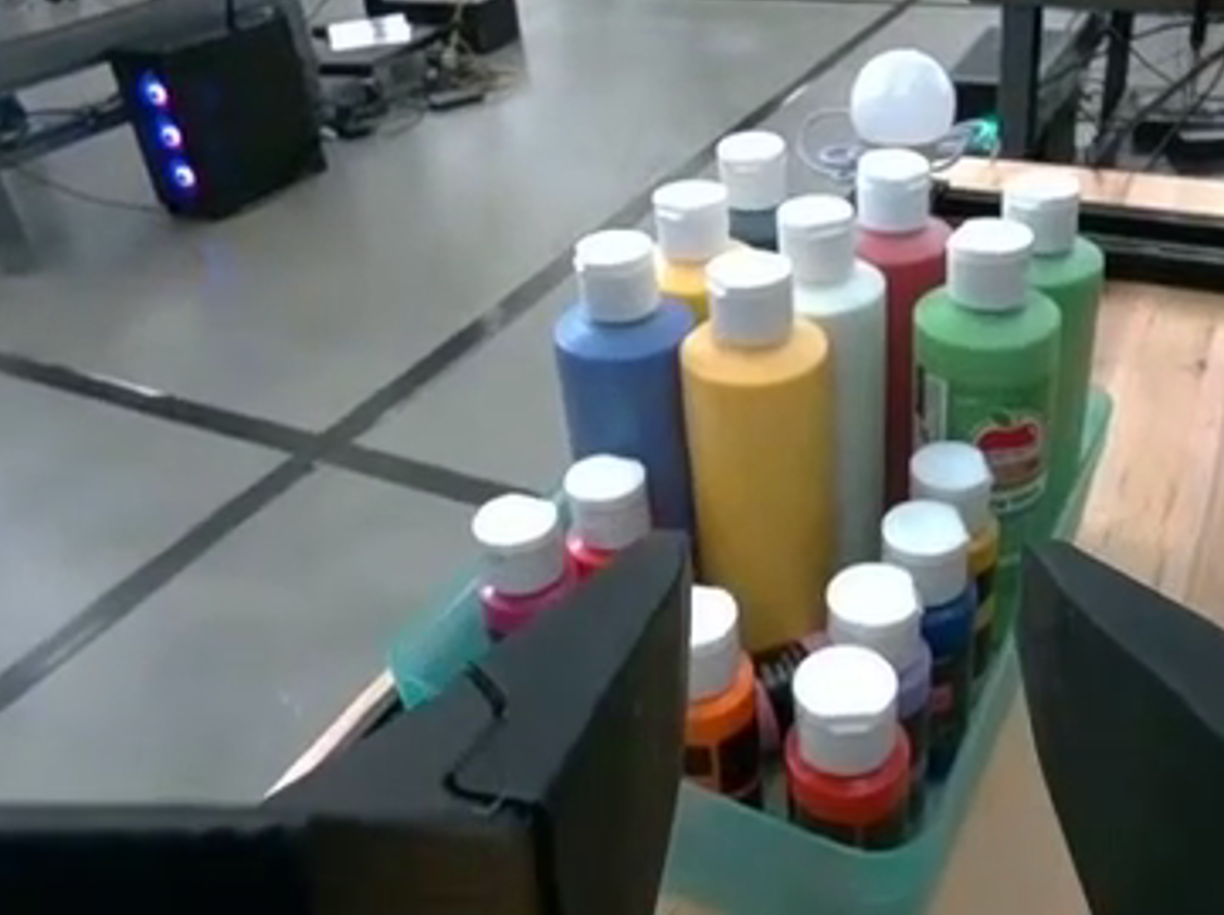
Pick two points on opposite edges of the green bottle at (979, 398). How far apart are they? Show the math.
Real span ≈ 4.5 cm
Endpoints: (917, 398), (1052, 398)
Span in the image = 1052 - 917 = 135 px
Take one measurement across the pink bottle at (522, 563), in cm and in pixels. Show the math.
Real span ≈ 2.6 cm
Endpoints: (482, 570), (565, 556)
Span in the image = √((565 - 482)² + (570 - 556)²) = 84 px
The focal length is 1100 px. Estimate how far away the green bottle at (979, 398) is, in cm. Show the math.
Distance from the camera = focal length × real span / span in the image = 1100 × 4.5 / 135 = 36.7 cm
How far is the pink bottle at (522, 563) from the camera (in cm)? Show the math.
Distance from the camera = focal length × real span / span in the image = 1100 × 2.6 / 84 = 34.0 cm
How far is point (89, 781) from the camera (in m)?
1.48
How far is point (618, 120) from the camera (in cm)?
377.5
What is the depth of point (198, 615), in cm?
176.4
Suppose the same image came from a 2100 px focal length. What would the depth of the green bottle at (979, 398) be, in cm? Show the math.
Distance from the camera = focal length × real span / span in the image = 2100 × 4.5 / 135 = 70.0 cm
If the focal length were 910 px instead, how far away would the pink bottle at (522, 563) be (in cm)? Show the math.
Distance from the camera = focal length × real span / span in the image = 910 × 2.6 / 84 = 28.2 cm
